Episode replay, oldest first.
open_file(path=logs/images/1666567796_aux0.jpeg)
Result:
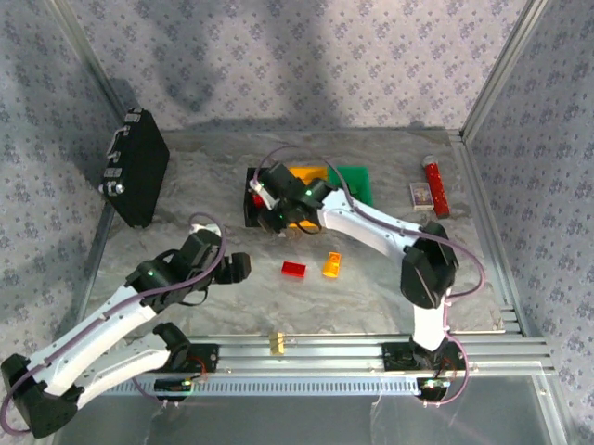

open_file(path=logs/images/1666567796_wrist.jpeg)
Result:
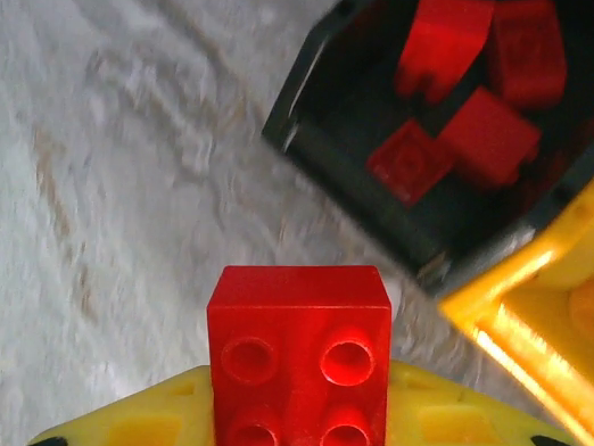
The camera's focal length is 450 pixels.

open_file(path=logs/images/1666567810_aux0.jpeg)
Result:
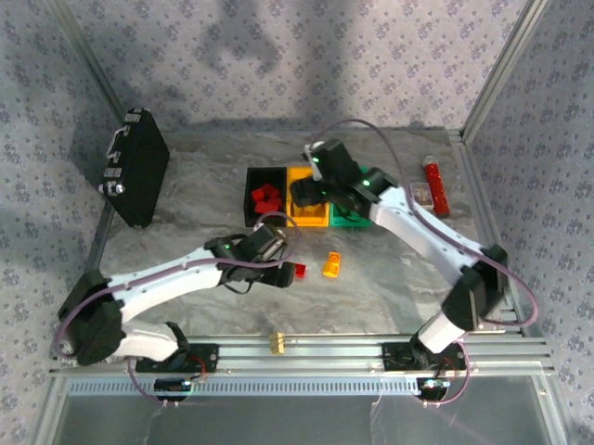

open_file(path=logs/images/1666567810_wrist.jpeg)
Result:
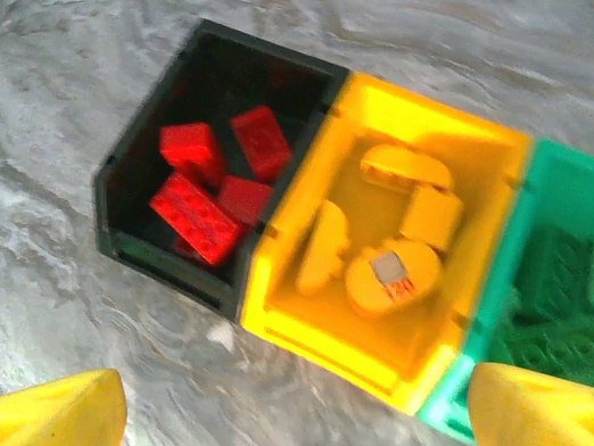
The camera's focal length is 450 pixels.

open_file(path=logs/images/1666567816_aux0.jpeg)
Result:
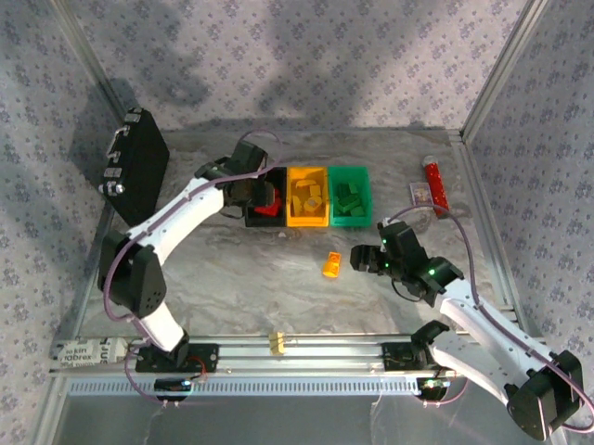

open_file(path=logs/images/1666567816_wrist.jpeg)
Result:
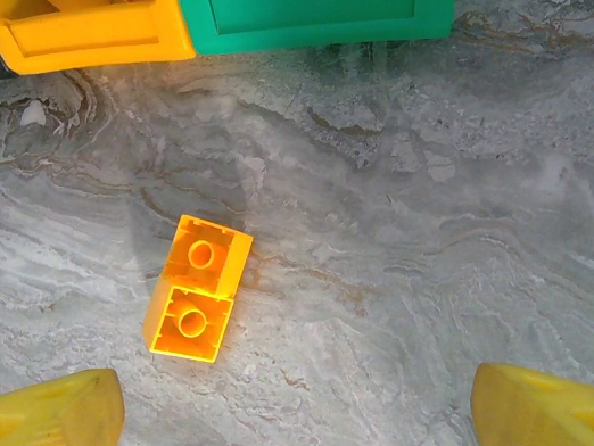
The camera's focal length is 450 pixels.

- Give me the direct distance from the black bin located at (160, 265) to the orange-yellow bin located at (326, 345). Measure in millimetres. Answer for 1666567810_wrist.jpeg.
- 126 millimeters
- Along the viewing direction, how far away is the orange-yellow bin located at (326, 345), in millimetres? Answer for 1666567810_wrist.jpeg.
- 276 millimeters
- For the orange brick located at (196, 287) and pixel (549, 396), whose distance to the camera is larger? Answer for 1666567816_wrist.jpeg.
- The orange brick located at (196, 287)
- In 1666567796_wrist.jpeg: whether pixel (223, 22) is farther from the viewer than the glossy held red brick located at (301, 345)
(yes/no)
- Yes
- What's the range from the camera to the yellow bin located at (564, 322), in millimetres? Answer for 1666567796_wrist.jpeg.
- 232 millimeters
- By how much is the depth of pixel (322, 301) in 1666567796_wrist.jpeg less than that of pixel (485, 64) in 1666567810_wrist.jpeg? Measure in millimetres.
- 303 millimeters
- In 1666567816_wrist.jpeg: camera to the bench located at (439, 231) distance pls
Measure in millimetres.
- 199 millimeters
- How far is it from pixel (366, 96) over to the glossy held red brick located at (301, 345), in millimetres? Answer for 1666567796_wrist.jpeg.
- 205 millimeters
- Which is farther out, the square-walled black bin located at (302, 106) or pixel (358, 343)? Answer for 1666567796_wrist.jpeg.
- The square-walled black bin located at (302, 106)
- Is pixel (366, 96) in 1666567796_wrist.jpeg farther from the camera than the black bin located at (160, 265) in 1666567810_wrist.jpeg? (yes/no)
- No
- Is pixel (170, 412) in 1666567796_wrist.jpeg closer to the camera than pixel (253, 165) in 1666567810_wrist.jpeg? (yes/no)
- Yes
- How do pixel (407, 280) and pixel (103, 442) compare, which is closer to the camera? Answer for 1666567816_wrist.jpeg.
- Pixel (103, 442)
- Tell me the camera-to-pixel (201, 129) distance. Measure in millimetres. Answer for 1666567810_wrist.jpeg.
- 303 millimeters
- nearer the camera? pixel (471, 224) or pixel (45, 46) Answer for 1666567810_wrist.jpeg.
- Pixel (471, 224)
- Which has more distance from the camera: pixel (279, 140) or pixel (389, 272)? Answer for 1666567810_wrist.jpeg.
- Pixel (279, 140)
